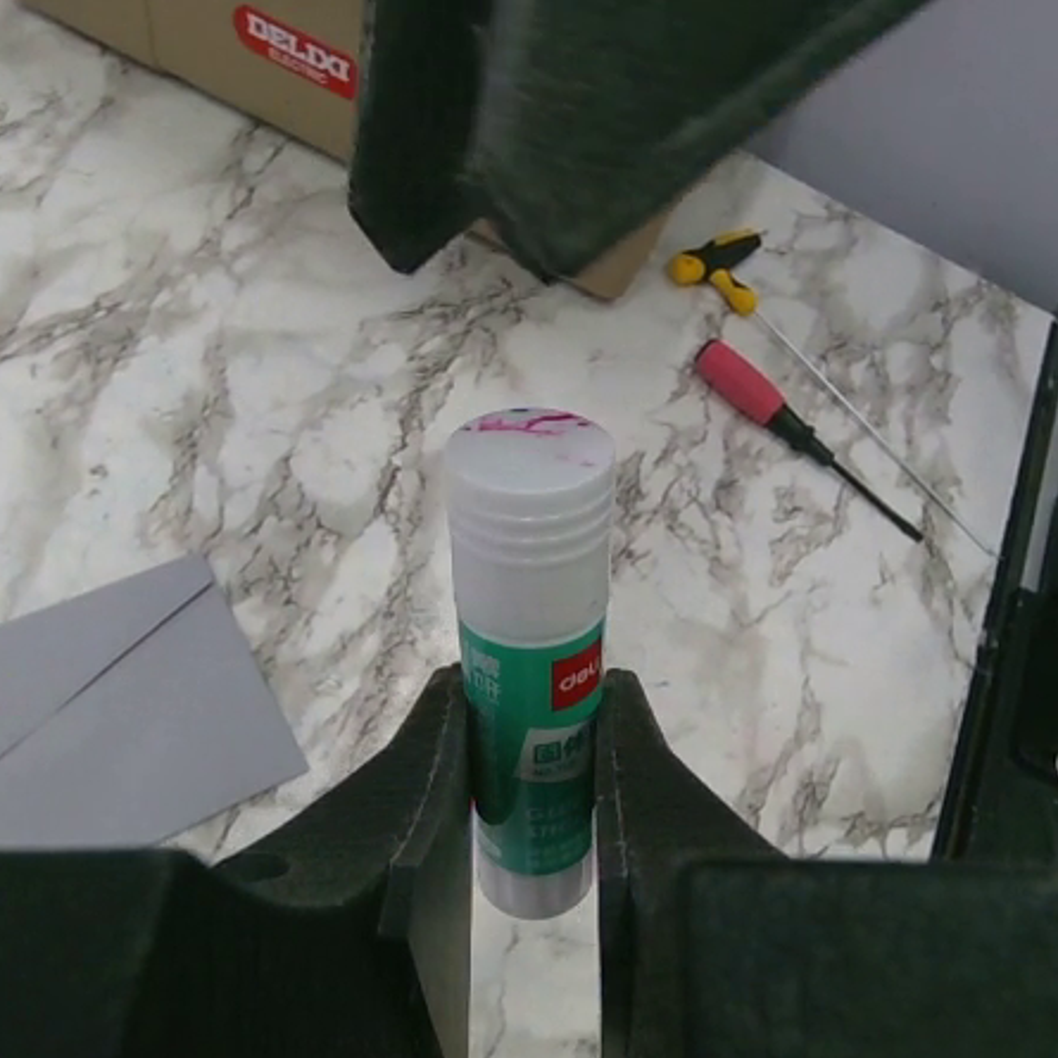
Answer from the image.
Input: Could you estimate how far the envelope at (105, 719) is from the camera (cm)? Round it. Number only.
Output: 37
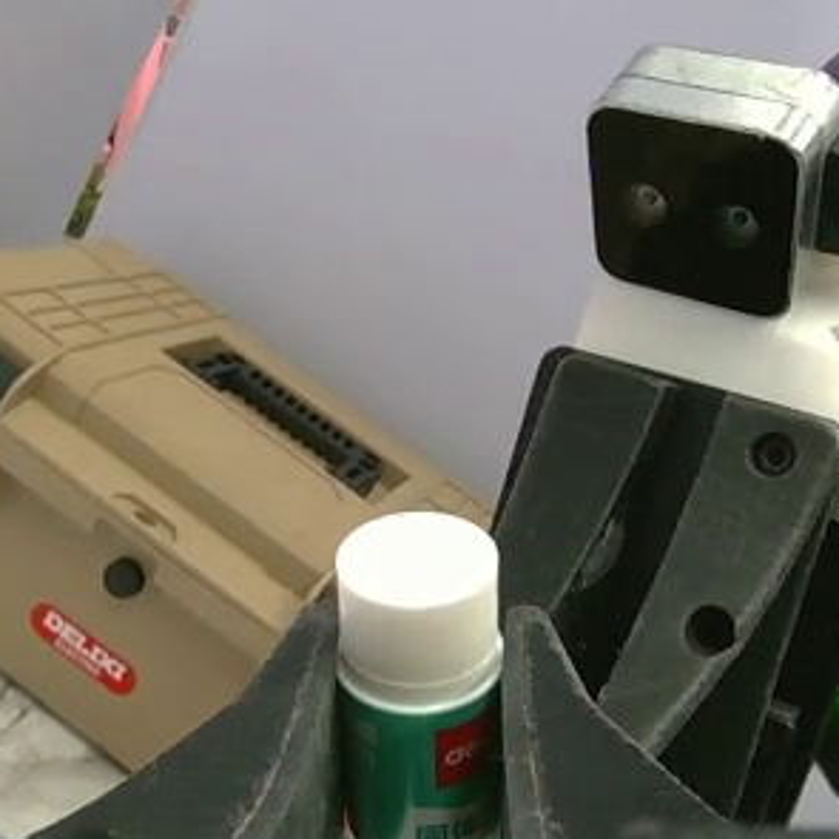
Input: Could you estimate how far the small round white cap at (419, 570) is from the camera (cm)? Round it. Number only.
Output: 12
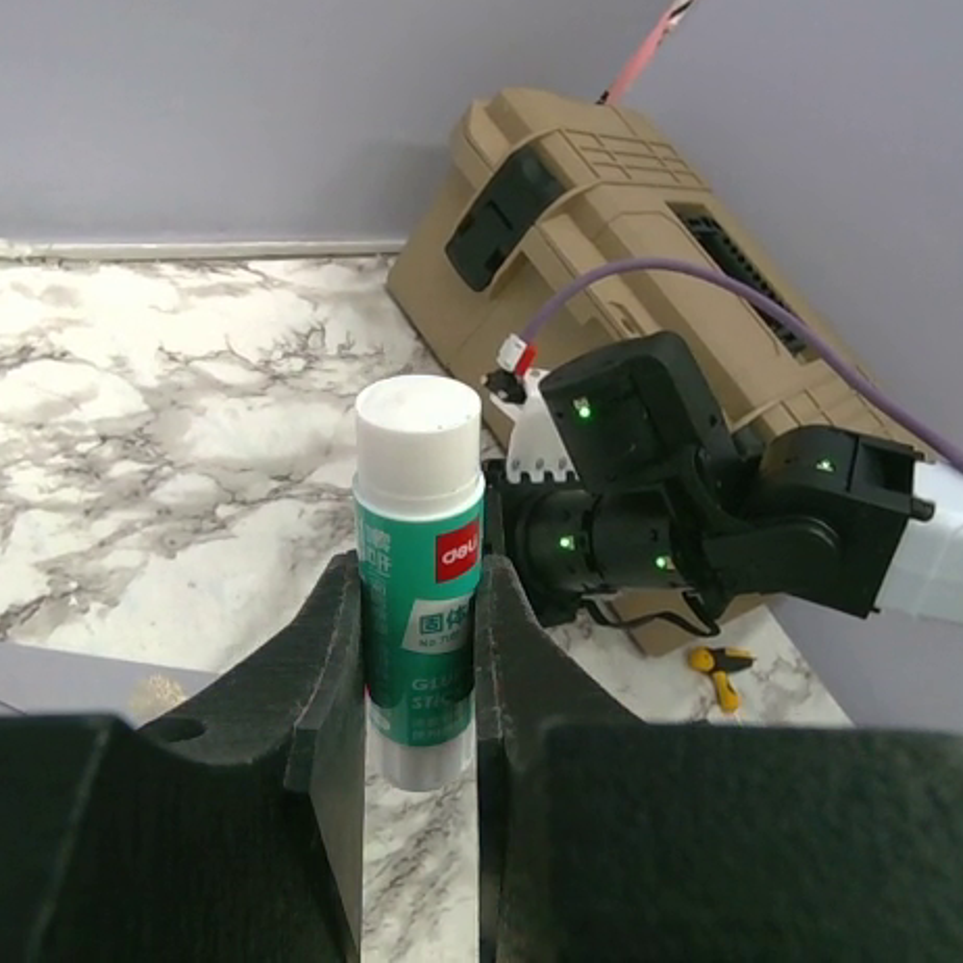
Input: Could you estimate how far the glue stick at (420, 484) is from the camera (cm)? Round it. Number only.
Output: 11
